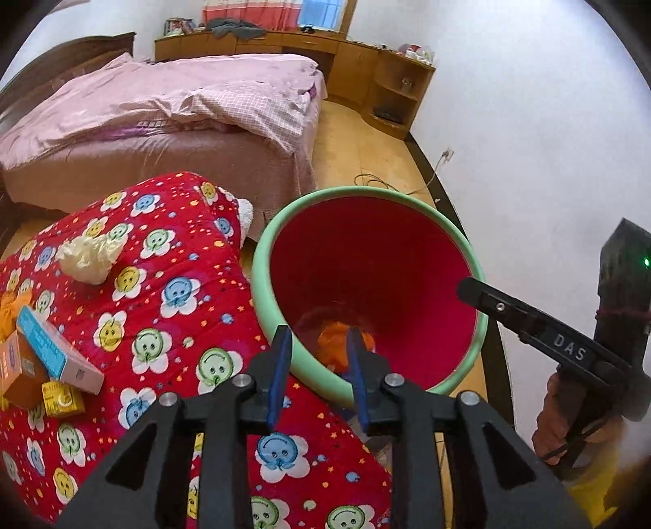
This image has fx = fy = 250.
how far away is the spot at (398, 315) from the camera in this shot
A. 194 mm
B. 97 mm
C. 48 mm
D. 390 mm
D.
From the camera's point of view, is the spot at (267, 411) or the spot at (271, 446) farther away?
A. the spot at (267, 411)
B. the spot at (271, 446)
B.
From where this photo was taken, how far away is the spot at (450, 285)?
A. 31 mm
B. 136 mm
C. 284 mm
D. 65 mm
C.
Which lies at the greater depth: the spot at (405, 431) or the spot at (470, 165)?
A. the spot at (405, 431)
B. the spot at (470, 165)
B.
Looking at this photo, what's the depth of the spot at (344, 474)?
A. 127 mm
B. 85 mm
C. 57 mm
A.
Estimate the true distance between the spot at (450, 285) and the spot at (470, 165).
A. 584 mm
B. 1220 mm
B.
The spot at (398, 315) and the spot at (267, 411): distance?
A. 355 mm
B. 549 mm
A.
